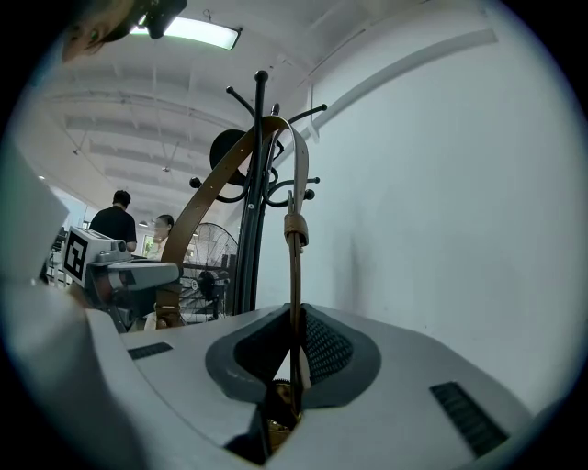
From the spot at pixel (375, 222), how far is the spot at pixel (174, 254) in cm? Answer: approximately 53.6 cm
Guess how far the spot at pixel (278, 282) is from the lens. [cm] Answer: approximately 84.8 cm
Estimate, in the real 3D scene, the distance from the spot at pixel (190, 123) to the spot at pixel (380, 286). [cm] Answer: approximately 361.0 cm
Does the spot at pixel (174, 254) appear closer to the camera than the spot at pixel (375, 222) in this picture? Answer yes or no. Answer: yes
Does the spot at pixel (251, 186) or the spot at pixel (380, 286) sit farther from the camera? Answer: the spot at pixel (380, 286)
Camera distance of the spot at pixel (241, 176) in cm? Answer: approximately 31.4 cm
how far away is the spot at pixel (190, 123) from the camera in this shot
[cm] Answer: approximately 187.8 cm
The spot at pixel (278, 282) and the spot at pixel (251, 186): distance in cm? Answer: approximately 69.4 cm
